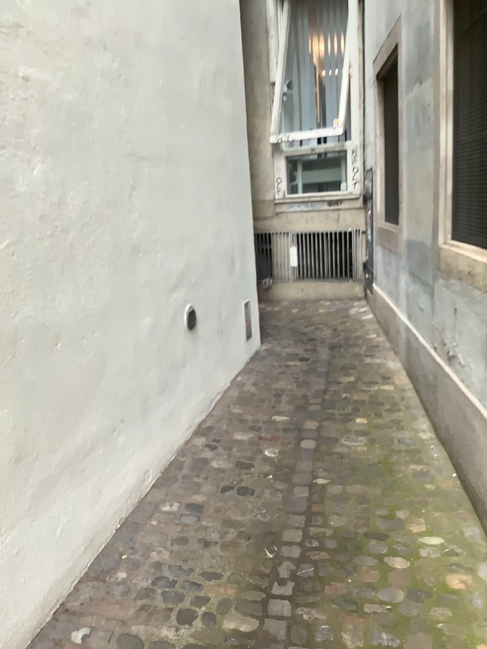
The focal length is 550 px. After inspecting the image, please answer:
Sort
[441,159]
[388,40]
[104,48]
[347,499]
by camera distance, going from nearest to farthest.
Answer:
[104,48], [347,499], [441,159], [388,40]

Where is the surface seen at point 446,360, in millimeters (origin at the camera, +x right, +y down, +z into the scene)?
(1040, 218, 2781)

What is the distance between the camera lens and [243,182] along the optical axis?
4387 millimetres

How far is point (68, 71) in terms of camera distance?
2.13 metres

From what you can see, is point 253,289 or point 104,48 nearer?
point 104,48

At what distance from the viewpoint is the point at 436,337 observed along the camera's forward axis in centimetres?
297

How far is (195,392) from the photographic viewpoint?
3357 mm

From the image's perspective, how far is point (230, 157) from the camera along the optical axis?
4074 mm

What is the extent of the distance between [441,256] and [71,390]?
6.10ft

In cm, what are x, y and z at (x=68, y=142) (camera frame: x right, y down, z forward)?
(-68, -68, 213)

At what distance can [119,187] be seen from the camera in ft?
8.18

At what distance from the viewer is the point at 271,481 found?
8.96 ft

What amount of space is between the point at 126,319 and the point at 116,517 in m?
0.90

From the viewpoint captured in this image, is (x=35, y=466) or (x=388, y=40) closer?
(x=35, y=466)

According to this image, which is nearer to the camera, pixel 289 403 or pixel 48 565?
pixel 48 565

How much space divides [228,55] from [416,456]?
10.1ft

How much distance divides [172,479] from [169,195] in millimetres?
1519

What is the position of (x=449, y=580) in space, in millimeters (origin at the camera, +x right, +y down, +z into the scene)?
(770, 982, 2033)

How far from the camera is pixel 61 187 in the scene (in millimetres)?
2080

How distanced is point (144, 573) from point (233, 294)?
229 cm

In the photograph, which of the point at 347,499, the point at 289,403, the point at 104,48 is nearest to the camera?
the point at 104,48

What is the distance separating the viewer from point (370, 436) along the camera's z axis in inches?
121

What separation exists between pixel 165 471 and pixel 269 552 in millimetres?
827
